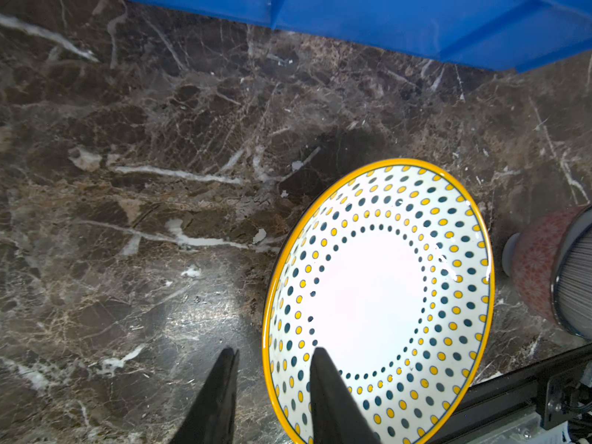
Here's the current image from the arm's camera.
Input: Based on the image, should the gripper go right or left to line up with the dotted-rim plate seen at (380, 289)?
Output: Right.
Input: The dotted-rim plate seen at (380, 289) doesn't move. Which direction in the frame, up or down, does the blue bin seen at (499, 34) have to travel to reach it?
Output: Down.
Input: From the camera's view, compared with the dotted-rim plate seen at (380, 289), is the blue bin seen at (499, 34) right or left?
Output: Right.
